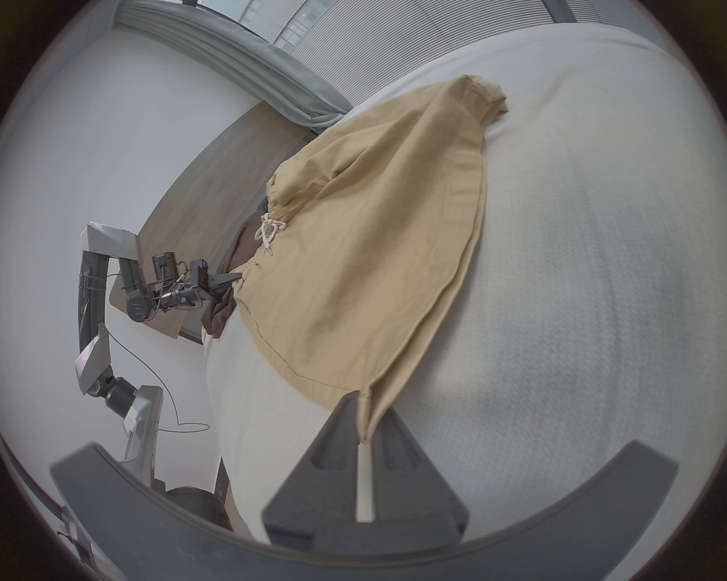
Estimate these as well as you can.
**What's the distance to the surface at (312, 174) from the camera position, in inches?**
10.0 in

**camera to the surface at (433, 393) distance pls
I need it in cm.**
6.9 cm

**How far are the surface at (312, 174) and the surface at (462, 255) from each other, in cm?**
25.7 cm

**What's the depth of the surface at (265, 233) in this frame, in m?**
0.376 m

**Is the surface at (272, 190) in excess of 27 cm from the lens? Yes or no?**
yes

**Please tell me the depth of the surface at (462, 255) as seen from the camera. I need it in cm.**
8.4 cm

